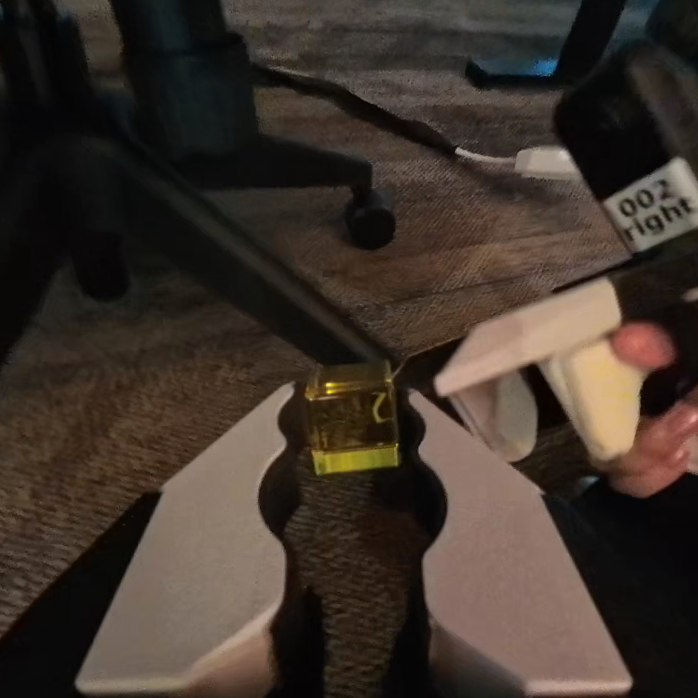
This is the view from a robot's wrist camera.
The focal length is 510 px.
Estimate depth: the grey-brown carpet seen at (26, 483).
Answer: I'd estimate 39.1 cm.
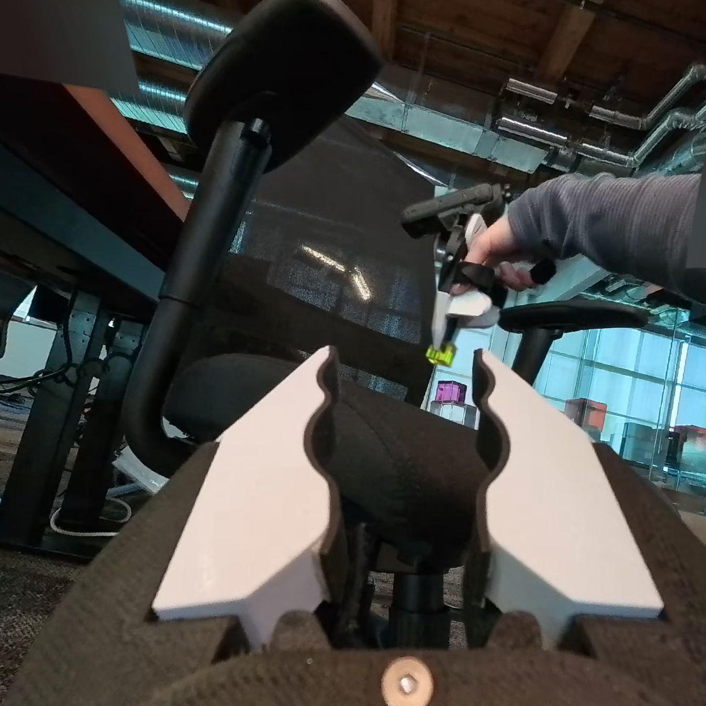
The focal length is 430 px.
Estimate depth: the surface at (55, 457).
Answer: I'd estimate 105.8 cm.
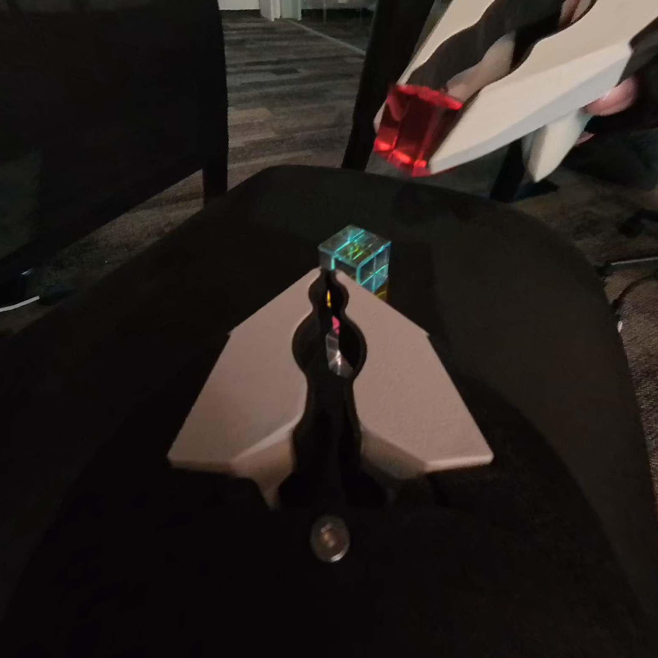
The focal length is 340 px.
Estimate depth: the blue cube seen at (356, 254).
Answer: I'd estimate 14.7 cm.
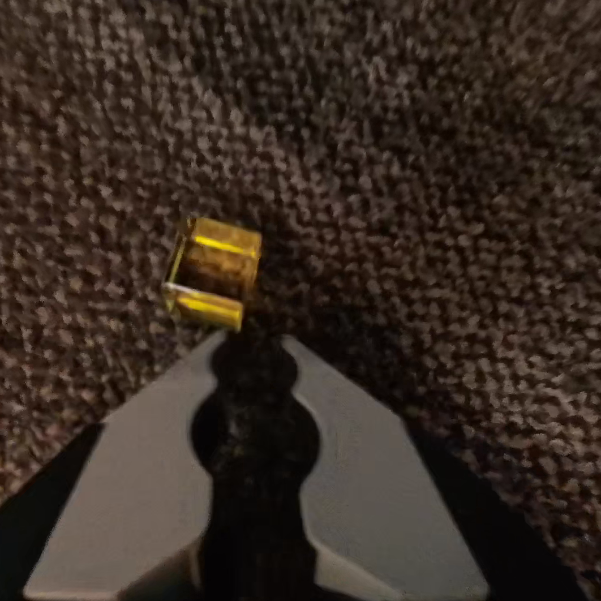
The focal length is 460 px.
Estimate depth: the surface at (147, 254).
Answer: I'd estimate 16.0 cm.
